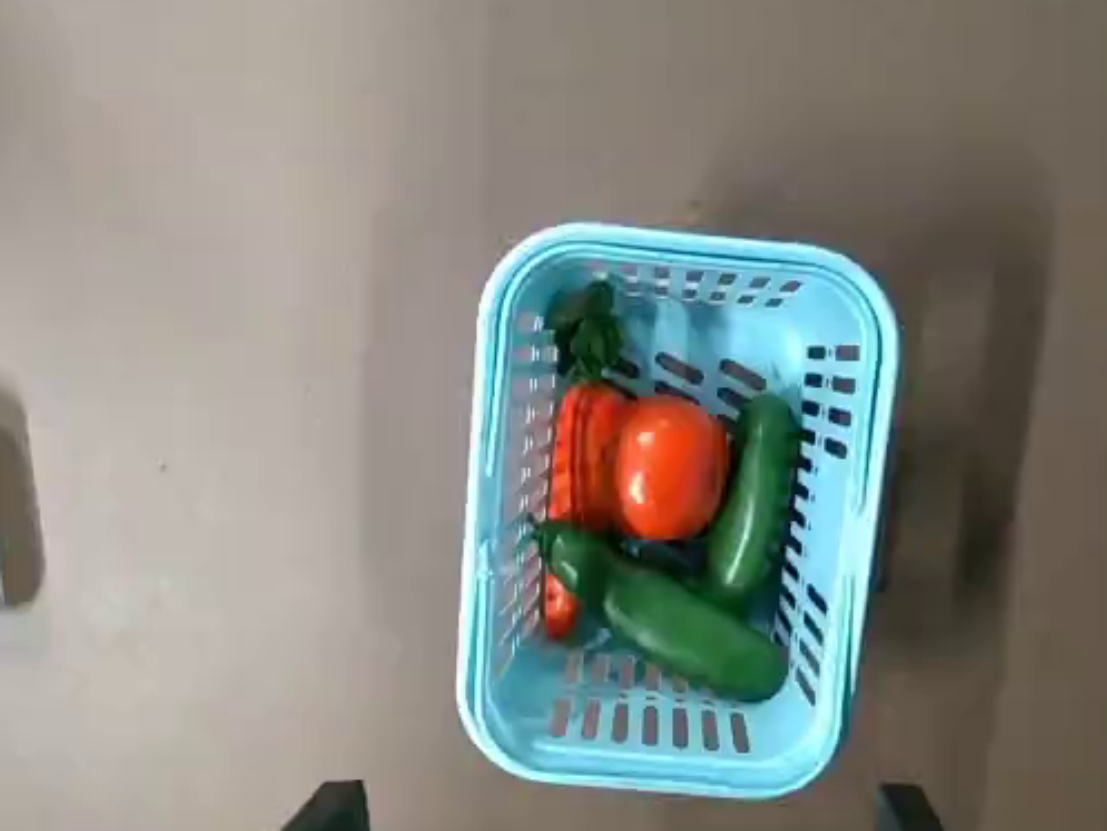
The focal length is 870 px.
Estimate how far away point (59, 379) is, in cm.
54.9
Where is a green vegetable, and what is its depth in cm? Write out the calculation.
Position in the image: (644, 607)
Edges: (537, 540), (776, 691)
Size in pixels = sqrt((776 - 537)**2 + (691 - 540)**2) = 283 px
Real size ~ 16.8 cm
Distance = focal length * real size / size in pixels = 870 * 16.8 / 283 = 51.6 cm
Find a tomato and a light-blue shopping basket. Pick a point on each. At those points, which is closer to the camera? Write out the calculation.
Tomato: pixel (669, 468), depth ~ 49.5 cm
Light-blue shopping basket: pixel (729, 319), depth ~ 55.1 cm
Compare the depths: 49.5 < 55.1
Closer: tomato
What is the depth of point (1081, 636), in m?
0.592
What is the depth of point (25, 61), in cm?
51.8
